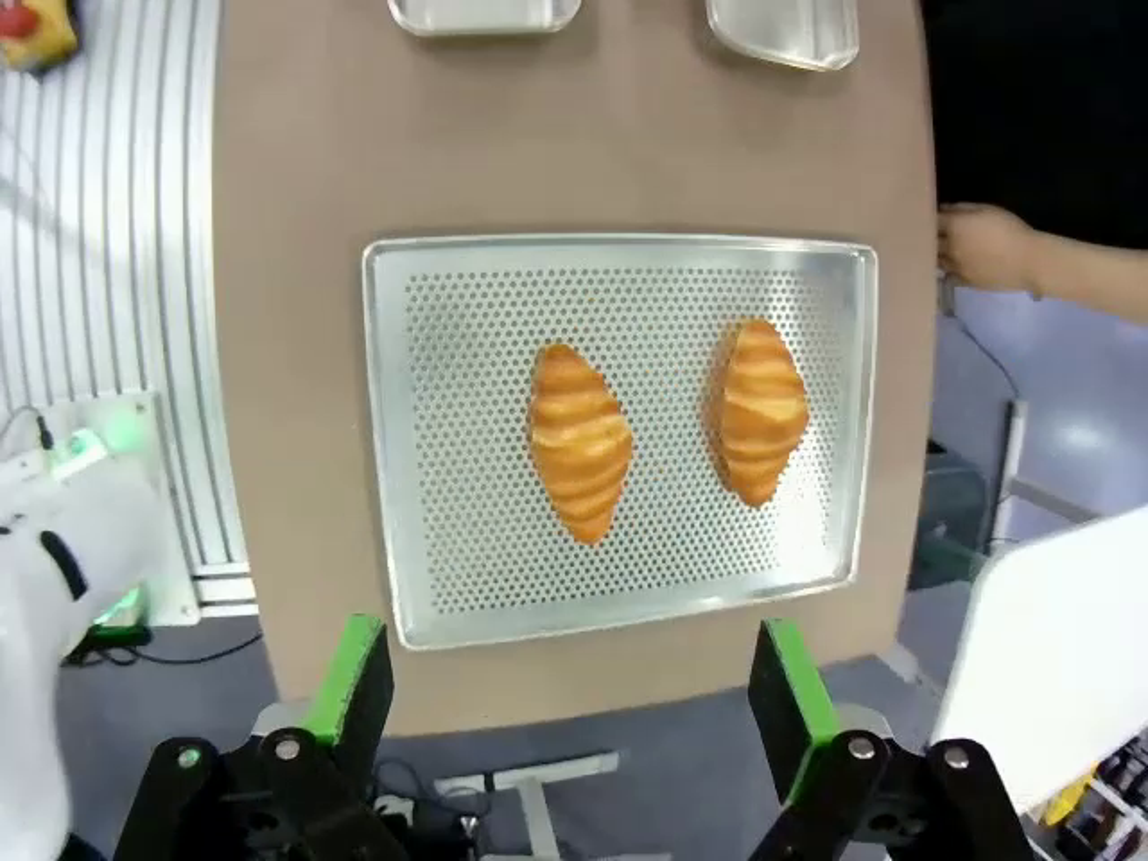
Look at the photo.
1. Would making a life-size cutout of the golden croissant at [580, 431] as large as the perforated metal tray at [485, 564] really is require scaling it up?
Yes.
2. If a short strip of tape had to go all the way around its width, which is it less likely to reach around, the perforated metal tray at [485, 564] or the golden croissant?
The perforated metal tray.
